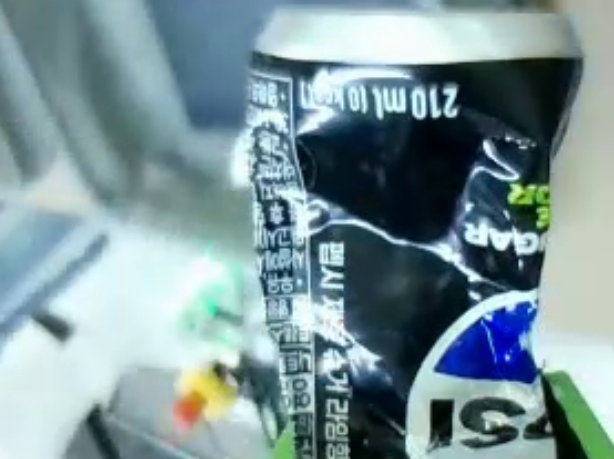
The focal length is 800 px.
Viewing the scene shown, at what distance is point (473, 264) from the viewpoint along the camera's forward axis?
102 mm

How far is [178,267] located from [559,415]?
2.565ft

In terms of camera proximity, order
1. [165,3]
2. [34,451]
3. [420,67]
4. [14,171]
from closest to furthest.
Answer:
1. [420,67]
2. [165,3]
3. [14,171]
4. [34,451]

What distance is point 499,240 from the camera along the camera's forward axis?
0.332ft

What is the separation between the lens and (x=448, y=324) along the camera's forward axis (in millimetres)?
104

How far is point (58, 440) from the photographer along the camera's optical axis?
2.473 feet

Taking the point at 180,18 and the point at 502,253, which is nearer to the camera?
the point at 502,253

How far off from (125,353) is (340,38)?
0.78 meters

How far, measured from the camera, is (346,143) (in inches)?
3.91

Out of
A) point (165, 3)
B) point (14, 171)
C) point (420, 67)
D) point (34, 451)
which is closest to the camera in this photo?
point (420, 67)

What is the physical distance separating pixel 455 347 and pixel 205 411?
98.9 cm

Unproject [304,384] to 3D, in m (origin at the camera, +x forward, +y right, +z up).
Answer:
(0.110, -0.001, -0.021)

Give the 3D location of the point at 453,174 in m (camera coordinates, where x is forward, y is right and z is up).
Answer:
(0.098, 0.018, 0.007)

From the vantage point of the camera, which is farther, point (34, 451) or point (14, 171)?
point (34, 451)

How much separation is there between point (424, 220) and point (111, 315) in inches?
30.46

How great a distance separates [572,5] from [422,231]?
0.836 ft

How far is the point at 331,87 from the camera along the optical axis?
9.8cm

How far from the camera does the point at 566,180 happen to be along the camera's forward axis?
380 mm

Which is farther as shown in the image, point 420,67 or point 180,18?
point 180,18

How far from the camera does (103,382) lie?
2.699 feet

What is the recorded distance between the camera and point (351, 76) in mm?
97

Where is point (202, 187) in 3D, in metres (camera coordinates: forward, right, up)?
(0.525, -0.068, 0.027)

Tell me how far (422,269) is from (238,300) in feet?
2.68
